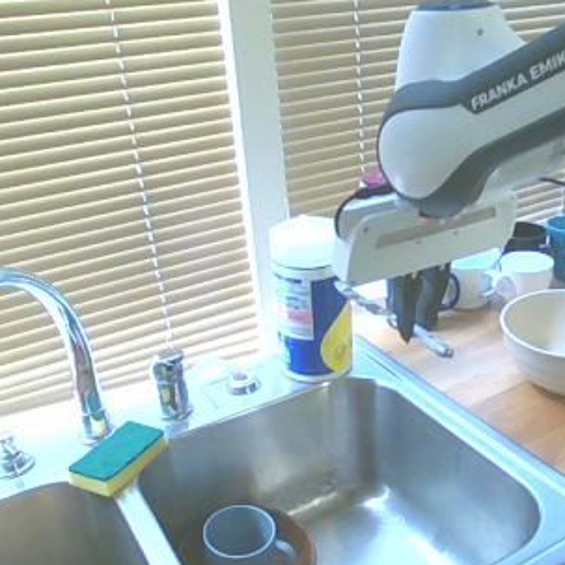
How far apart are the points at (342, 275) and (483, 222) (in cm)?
16.2
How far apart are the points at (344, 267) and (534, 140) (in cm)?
26.6
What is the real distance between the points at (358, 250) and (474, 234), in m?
0.135
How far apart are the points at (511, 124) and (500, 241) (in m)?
0.312
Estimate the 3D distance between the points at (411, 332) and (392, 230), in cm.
14.5
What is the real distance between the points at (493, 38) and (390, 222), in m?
0.185
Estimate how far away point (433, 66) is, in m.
0.603
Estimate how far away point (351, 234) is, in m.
0.674
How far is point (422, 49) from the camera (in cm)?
60.2
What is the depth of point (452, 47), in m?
0.594
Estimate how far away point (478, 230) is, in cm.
74.4
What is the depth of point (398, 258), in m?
0.711
